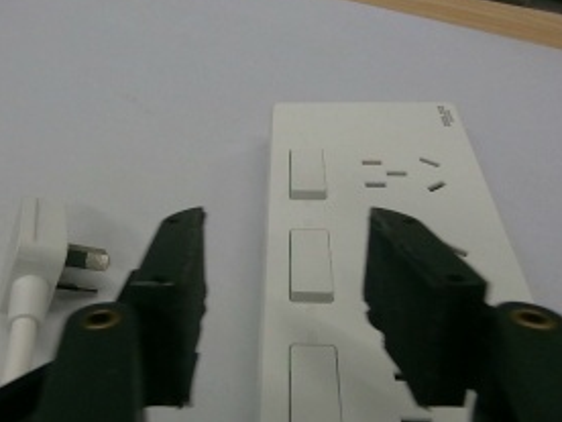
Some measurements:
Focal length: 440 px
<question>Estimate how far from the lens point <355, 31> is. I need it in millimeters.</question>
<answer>302 millimeters</answer>
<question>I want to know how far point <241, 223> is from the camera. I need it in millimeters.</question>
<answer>193 millimeters</answer>
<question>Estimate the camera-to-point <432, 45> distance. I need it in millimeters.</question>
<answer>289 millimeters</answer>
